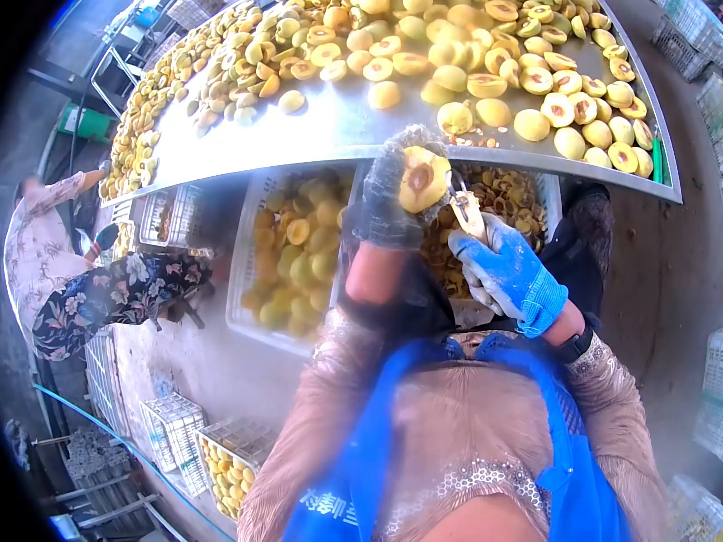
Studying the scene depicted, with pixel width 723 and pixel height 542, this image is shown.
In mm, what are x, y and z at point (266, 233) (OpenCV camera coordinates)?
(-281, -109, 777)

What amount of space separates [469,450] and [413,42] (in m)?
0.841

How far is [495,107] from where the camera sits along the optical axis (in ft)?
1.264

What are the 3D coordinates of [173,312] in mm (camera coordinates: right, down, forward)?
(-1106, 228, 1330)

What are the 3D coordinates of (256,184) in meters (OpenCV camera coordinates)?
(-0.305, -0.243, 0.728)

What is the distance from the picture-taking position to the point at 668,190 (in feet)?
0.755

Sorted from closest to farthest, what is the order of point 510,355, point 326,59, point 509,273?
point 509,273, point 510,355, point 326,59

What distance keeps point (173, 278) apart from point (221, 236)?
1.134ft

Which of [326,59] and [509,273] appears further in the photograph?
[326,59]

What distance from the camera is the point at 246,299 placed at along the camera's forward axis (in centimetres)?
79.7

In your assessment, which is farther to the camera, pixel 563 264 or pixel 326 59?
pixel 326 59

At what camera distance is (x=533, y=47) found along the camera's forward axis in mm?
364

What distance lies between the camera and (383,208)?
0.250m

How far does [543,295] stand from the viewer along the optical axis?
20.8 cm

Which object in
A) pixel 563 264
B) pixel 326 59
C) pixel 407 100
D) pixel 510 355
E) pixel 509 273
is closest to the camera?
pixel 509 273

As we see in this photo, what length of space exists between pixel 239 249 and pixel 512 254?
0.719m

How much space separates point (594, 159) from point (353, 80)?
0.502m

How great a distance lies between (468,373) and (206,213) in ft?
3.946

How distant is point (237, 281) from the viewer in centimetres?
76.5

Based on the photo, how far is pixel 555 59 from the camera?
1.059 feet

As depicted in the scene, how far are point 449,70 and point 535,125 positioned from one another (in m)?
0.186

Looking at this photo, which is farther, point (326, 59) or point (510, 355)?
point (326, 59)

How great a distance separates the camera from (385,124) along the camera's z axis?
48.4 cm
